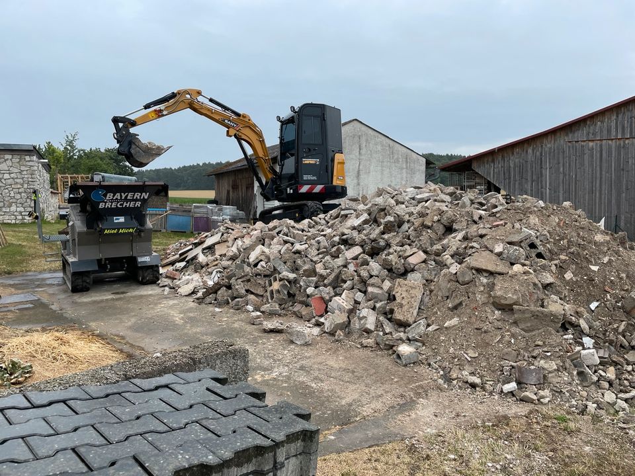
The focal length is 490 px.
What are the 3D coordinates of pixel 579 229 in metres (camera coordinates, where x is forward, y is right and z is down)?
(7.91, 4.26, -0.15)

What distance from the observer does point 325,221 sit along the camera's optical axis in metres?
10.9

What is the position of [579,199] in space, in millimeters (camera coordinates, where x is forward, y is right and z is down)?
(16141, 8683, -1284)

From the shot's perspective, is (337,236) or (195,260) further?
(195,260)

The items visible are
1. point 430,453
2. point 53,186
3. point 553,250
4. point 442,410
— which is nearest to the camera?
point 430,453

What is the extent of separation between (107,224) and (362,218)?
5037mm

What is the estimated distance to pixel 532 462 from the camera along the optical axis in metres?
3.66

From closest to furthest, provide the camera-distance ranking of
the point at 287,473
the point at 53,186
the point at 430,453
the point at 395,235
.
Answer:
1. the point at 287,473
2. the point at 430,453
3. the point at 395,235
4. the point at 53,186

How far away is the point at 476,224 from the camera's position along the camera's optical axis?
801 cm

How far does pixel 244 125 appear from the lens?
14.5m

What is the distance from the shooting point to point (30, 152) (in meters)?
24.7

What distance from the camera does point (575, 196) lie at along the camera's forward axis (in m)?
16.2

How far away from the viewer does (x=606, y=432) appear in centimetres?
417

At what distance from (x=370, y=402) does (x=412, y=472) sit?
131 cm

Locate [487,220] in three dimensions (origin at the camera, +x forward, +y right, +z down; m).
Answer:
(7.89, 2.75, -0.28)

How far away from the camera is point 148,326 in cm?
754

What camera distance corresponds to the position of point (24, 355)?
5473 millimetres

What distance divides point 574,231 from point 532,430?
4595 mm

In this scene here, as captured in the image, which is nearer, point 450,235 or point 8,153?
point 450,235

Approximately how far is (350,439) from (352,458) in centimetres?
34

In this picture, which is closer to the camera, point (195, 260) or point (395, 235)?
point (395, 235)

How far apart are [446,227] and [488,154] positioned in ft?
34.2

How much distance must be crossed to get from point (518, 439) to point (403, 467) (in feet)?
3.55
